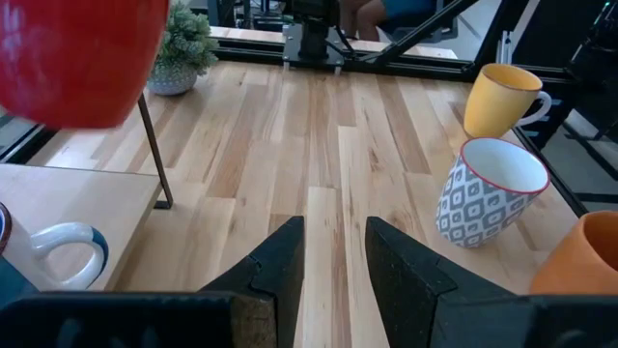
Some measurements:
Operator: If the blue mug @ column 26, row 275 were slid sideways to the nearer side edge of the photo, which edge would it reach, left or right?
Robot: Left.
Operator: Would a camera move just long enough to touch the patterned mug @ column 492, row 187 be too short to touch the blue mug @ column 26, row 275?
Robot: No.
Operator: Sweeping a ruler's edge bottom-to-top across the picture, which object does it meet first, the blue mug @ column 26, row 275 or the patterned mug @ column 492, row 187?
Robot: The blue mug.
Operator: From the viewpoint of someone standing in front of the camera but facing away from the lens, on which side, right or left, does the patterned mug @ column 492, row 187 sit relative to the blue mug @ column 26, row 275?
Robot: Right.
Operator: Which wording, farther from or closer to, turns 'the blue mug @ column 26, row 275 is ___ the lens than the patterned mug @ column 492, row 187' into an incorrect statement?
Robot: Farther from.
